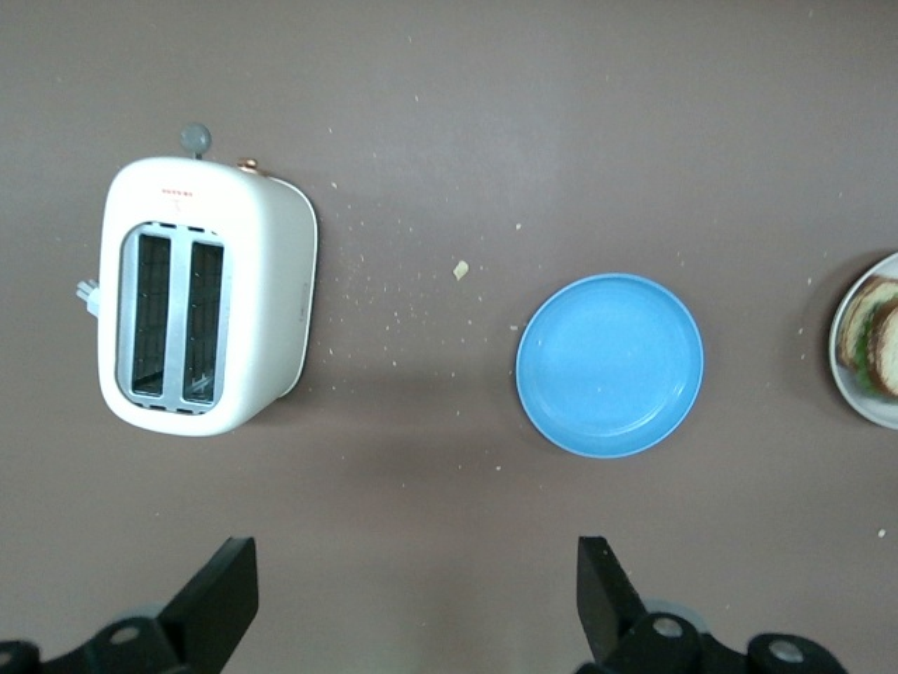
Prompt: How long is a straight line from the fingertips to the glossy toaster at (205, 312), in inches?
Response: around 14.5in

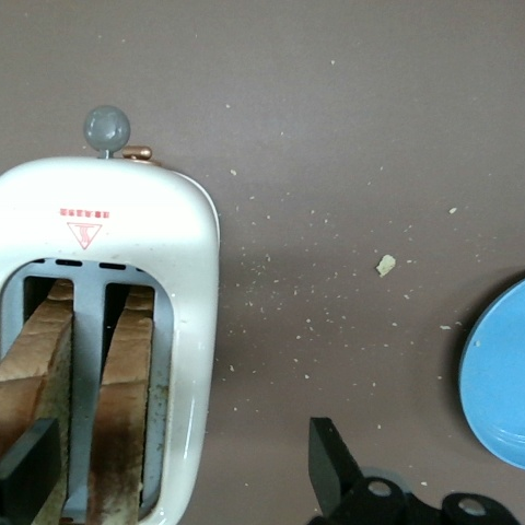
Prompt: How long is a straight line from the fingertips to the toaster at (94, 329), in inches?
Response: around 3.2in

